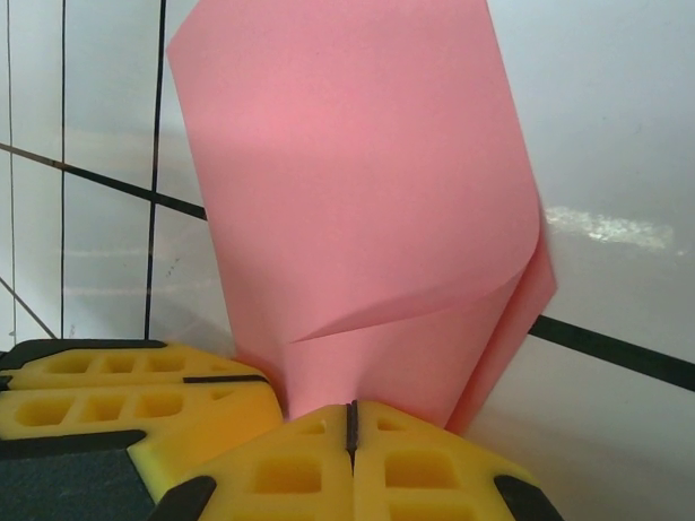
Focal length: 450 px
Say the depth of pixel (x=188, y=171). A rough figure will do. Spell it out.

Fifteen centimetres.

How far into the scene is pixel (x=3, y=489), counting from the camera? A rough figure will do. Spell it out.

Eight centimetres.

How far does the camera sit from pixel (x=561, y=118)? A rough figure will do. Spell it out.

Seven centimetres.

What margin of depth does pixel (x=15, y=41) have over pixel (x=335, y=207)? A rough figure will do. Spell it out.

Sixteen centimetres.

What's the length of the vector from pixel (x=561, y=118) to pixel (x=15, y=41)? A rough figure will do. Spell it out.

Thirty-three centimetres.

Let me know the depth of pixel (x=414, y=120). A rough figure will do. Spell it out.

Nine centimetres.

